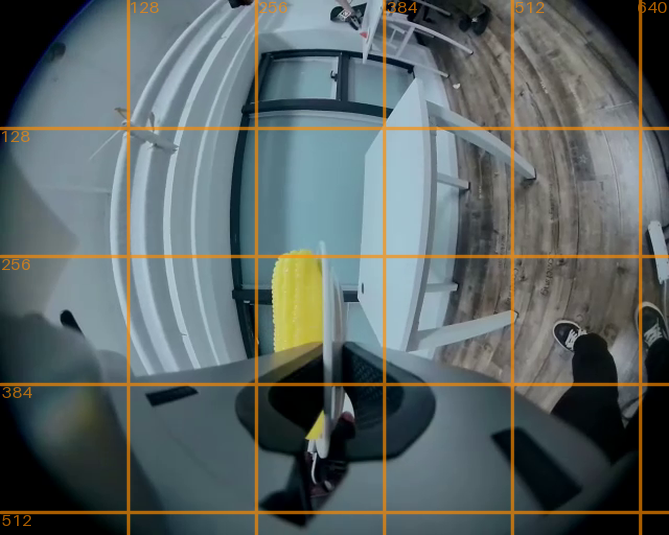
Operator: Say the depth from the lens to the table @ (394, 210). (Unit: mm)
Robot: About 477 millimeters.
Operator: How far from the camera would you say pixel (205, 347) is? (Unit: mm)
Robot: About 914 millimeters.
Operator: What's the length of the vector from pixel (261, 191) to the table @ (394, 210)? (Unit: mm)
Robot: About 1075 millimeters.
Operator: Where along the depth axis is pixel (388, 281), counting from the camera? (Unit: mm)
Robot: About 520 millimeters.
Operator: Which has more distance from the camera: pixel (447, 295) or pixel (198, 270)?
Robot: Pixel (447, 295).
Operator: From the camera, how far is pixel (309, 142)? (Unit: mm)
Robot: About 1068 millimeters.
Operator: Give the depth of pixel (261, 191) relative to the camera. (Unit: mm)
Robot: About 1107 millimeters.
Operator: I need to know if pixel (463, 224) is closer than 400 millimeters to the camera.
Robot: No.
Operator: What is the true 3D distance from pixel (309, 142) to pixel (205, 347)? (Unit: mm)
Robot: About 1797 millimeters.
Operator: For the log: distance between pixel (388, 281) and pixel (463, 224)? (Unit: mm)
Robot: About 861 millimeters.
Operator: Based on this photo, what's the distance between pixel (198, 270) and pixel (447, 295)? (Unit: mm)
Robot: About 1772 millimeters.
